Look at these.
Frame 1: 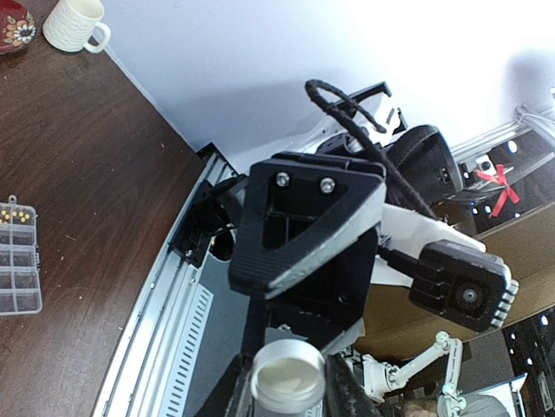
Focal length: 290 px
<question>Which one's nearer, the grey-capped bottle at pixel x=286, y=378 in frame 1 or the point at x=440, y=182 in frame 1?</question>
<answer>the grey-capped bottle at pixel x=286, y=378 in frame 1</answer>
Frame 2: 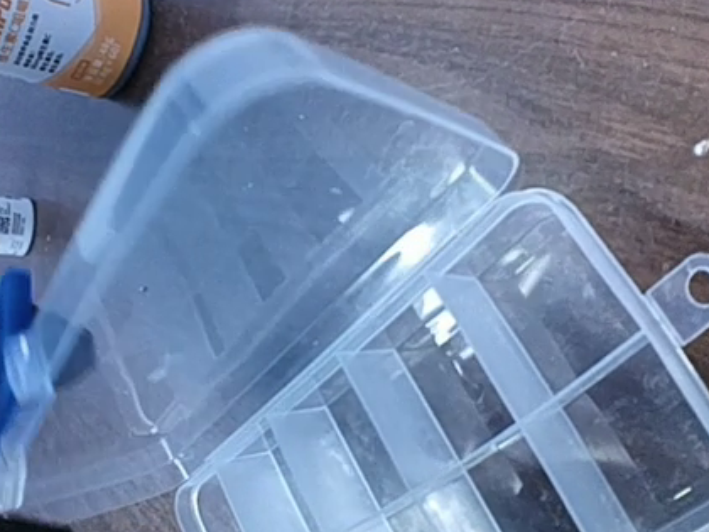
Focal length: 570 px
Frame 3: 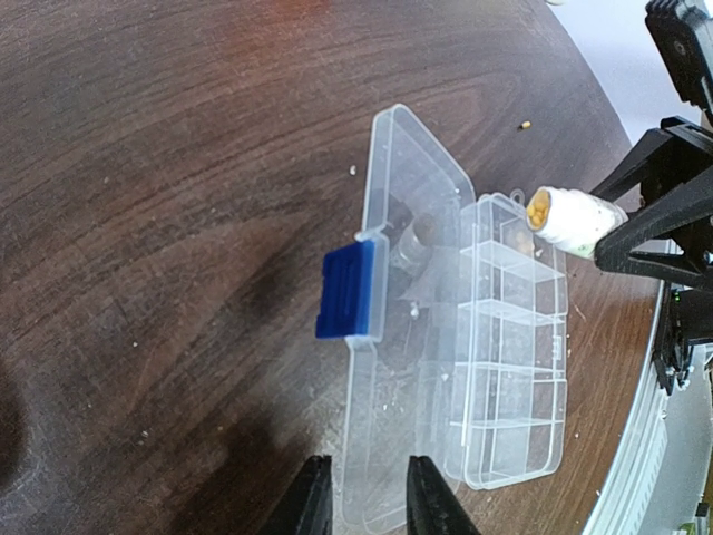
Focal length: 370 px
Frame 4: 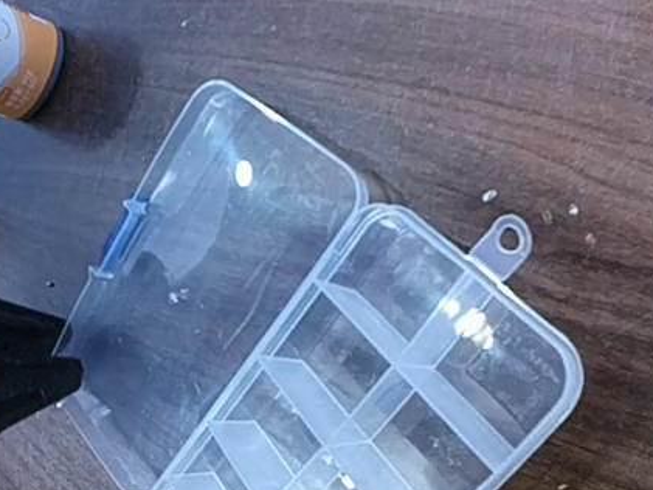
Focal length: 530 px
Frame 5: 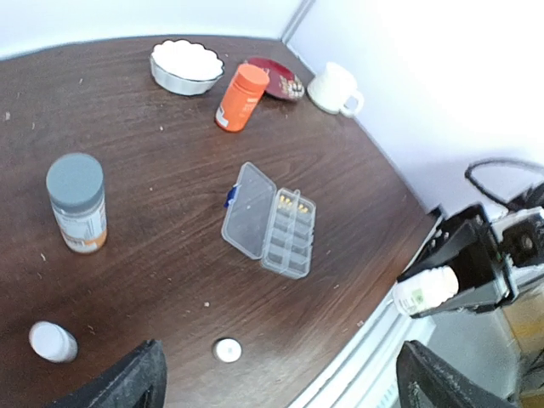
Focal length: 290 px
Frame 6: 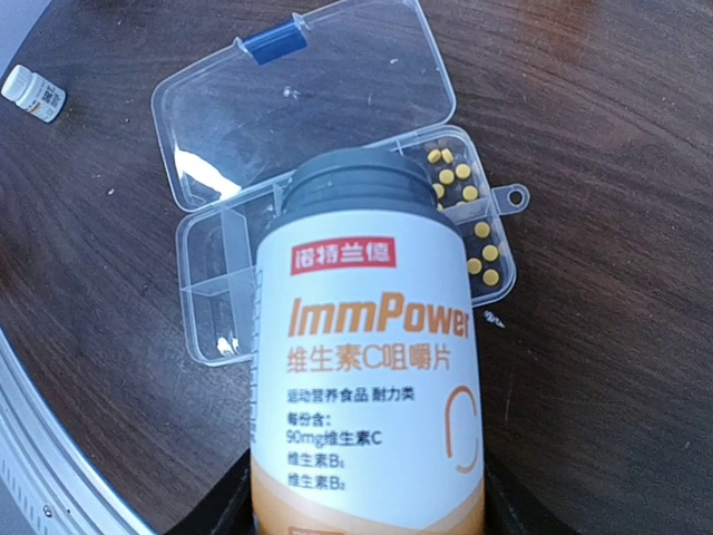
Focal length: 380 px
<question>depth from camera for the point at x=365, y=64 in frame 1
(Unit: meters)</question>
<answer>0.524 meters</answer>
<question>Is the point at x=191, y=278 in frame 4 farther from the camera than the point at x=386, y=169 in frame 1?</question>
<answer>no</answer>
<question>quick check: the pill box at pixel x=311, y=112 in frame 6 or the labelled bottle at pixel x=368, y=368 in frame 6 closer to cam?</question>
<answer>the labelled bottle</answer>
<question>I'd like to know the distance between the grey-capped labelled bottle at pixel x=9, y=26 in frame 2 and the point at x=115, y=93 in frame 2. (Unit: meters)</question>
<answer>0.061 meters</answer>
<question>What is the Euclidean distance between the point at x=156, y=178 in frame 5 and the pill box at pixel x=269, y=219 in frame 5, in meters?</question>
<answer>0.164 meters</answer>
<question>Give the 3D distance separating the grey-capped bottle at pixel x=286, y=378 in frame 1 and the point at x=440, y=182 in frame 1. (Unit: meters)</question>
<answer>0.179 meters</answer>
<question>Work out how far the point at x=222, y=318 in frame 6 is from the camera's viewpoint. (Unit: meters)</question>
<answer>0.143 meters</answer>
